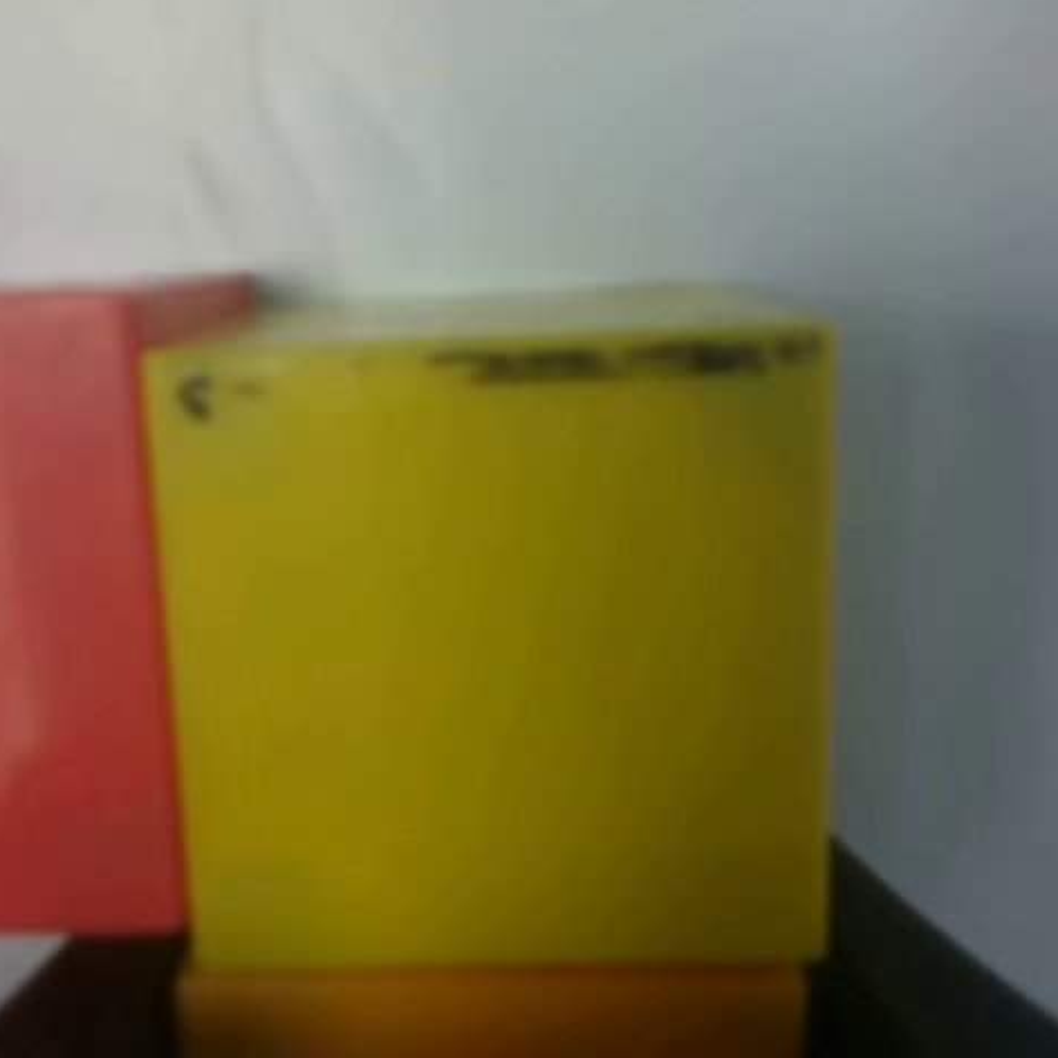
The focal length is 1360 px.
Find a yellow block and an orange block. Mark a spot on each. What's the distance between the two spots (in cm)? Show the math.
Yellow block: at (498, 554), depth ≈ 7.6 cm
Orange block: at (624, 1012), depth ≈ 8.3 cm
Offset across the image ≈ 2.9 cm
Depth offset = 8.3 - 7.6 = 0.7 cm
Distance = √(offset across the image² + depth offset²) = √(2.9² + 0.7²) = 3.0 cm
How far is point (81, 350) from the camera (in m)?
0.075
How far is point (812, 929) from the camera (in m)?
0.081
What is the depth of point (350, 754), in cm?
7.9
